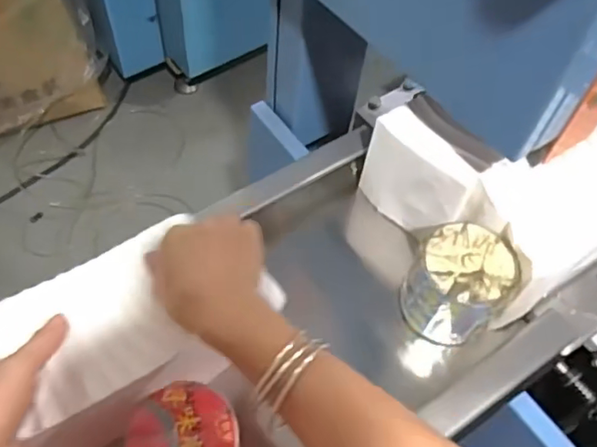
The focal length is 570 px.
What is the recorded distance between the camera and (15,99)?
160.4cm

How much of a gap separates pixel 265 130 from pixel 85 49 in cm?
104.4

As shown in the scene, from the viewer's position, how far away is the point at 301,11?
680 millimetres

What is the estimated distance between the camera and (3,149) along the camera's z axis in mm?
1768

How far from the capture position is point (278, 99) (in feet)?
2.78

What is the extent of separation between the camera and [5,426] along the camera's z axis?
362 millimetres

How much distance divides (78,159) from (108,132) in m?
0.12

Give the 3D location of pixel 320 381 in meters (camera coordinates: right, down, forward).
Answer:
(0.012, 0.091, 0.332)

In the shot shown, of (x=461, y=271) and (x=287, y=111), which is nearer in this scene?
(x=461, y=271)

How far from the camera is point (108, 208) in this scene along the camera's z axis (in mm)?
1686

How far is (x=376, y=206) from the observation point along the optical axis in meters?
0.66

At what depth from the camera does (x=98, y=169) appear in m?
1.72

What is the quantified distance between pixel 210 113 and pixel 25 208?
65.1 cm

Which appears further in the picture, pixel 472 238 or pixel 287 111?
pixel 287 111

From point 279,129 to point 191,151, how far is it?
42.20 inches

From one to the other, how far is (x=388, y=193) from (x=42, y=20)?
1287 mm

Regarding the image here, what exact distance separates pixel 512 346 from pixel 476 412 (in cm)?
7.5

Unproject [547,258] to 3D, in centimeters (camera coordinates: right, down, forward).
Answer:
(21.0, 3.0, 50.4)

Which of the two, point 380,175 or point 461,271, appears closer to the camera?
point 461,271

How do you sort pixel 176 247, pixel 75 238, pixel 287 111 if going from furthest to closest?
pixel 75 238
pixel 287 111
pixel 176 247

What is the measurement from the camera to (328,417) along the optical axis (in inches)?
12.82

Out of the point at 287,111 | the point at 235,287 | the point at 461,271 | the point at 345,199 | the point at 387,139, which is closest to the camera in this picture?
the point at 235,287

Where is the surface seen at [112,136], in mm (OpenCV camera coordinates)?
(-588, -275, 1747)
